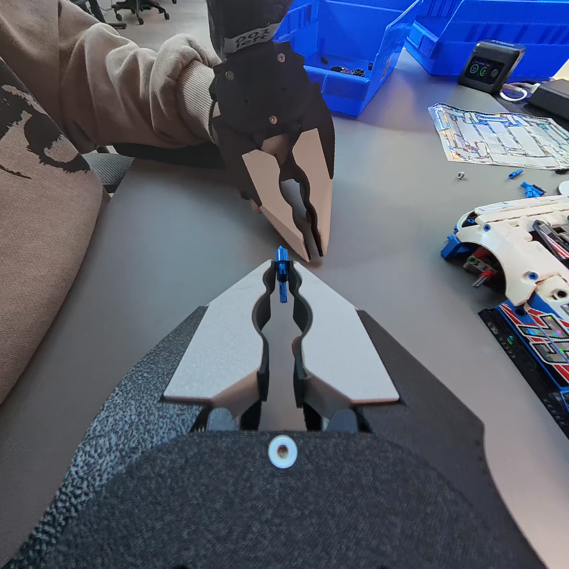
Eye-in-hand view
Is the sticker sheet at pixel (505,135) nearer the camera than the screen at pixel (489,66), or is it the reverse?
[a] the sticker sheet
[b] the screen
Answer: [a] the sticker sheet
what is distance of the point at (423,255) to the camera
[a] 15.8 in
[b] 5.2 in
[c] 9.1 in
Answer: [c] 9.1 in
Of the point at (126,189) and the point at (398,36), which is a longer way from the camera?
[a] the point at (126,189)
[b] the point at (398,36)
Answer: [b] the point at (398,36)
